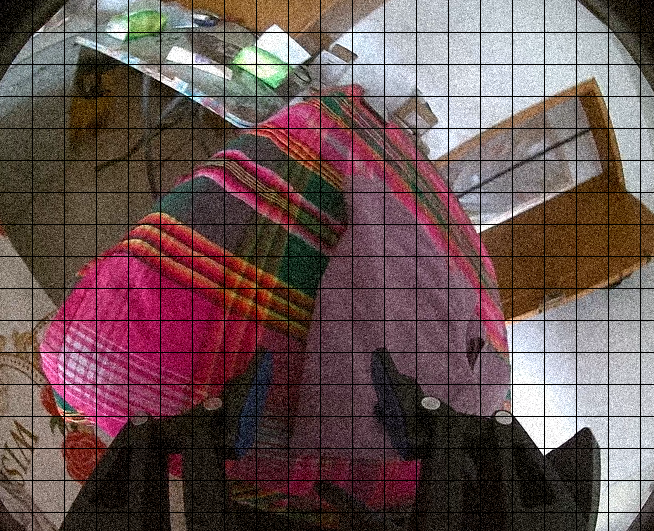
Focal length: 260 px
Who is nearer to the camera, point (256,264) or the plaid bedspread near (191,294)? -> the plaid bedspread near (191,294)
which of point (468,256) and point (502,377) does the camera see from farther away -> point (468,256)
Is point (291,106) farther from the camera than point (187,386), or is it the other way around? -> point (291,106)
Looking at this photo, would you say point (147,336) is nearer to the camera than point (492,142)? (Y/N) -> Y
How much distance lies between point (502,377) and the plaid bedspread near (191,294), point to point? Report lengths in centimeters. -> 44.6 centimeters
